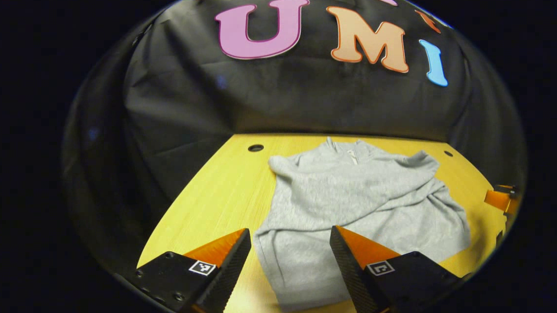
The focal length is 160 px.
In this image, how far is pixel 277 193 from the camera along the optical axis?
28.7 centimetres

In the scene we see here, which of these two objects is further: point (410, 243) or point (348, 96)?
point (348, 96)

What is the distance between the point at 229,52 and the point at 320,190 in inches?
21.20

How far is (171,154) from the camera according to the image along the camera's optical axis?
56.1cm

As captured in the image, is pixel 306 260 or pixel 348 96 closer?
pixel 306 260

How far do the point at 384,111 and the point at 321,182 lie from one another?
1.506 feet

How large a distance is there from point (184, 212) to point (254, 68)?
51.0 cm

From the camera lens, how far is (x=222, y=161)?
0.463 m

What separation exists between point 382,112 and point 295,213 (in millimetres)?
518

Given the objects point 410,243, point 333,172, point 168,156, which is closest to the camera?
point 410,243

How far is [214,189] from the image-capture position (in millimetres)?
346

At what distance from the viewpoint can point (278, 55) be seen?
16.20 inches

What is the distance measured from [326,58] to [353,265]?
568mm

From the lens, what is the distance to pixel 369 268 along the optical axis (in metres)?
0.054

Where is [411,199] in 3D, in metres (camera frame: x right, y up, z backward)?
(0.258, -0.094, -0.213)

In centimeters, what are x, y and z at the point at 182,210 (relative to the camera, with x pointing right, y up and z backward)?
(-21.7, -13.2, -28.3)

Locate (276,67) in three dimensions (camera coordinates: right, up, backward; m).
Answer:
(-0.013, 0.334, -0.439)

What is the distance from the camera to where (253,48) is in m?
0.391

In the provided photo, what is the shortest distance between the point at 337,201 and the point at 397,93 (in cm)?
52.6

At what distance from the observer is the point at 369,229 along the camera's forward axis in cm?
19.8

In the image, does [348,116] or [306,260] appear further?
[348,116]

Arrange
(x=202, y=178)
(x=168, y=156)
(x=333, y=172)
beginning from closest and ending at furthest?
(x=333, y=172) → (x=202, y=178) → (x=168, y=156)

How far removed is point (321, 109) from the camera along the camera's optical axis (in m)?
0.521
